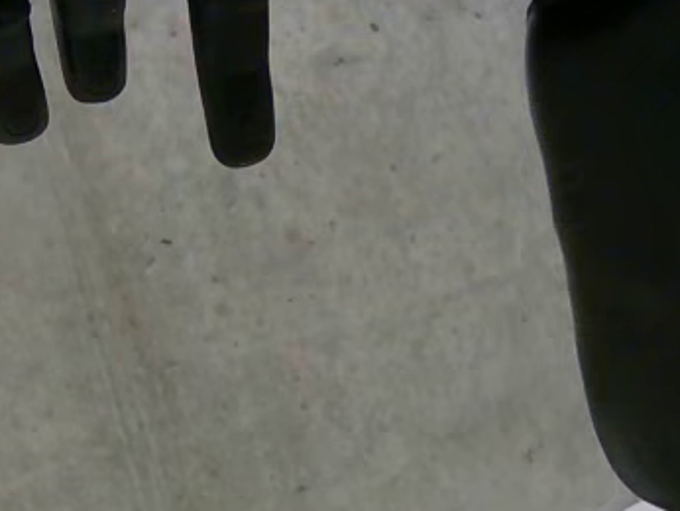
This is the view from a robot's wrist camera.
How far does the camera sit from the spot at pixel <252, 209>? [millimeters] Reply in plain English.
In this image, the depth of the spot at pixel <252, 209> is roughly 742 mm.
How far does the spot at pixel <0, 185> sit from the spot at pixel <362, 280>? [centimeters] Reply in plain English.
The estimated distance from the spot at pixel <0, 185> to the spot at pixel <362, 280> is 35.7 cm.
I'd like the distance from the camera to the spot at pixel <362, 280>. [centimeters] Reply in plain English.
From the viewpoint of this photo, the spot at pixel <362, 280> is 79.1 cm away.
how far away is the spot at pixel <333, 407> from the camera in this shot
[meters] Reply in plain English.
The z-distance from the camera to the spot at pixel <333, 407> is 0.747 m.
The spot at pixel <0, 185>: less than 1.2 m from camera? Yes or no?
yes
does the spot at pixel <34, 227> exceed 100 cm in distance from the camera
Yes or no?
no
